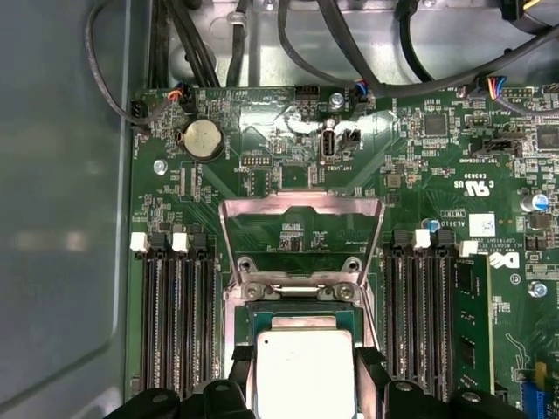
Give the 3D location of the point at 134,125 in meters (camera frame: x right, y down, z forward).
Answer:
(-0.075, -0.046, 0.177)

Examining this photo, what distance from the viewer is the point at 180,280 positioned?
6.98 inches

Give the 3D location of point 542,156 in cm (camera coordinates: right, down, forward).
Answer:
(13.7, -3.0, 17.8)

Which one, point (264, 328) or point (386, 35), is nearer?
point (264, 328)

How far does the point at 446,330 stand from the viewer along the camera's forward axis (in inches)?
6.68

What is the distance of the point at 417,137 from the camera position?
182mm

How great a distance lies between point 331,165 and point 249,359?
103mm

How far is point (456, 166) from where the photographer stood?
0.589ft

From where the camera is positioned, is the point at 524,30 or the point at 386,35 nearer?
the point at 524,30

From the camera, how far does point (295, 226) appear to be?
18.1 cm

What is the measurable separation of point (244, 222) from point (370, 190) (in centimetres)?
6.8

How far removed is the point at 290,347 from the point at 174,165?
0.111 meters

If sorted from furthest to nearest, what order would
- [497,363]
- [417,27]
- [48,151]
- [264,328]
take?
[417,27]
[497,363]
[264,328]
[48,151]

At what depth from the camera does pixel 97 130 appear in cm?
16.0

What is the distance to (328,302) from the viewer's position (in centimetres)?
15.9

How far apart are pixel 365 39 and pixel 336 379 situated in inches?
7.20

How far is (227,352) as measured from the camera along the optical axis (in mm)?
175

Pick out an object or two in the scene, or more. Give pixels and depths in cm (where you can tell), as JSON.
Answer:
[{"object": "cpu cover", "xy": [301, 202]}, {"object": "green memory stick", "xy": [472, 322], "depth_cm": 15.3}]
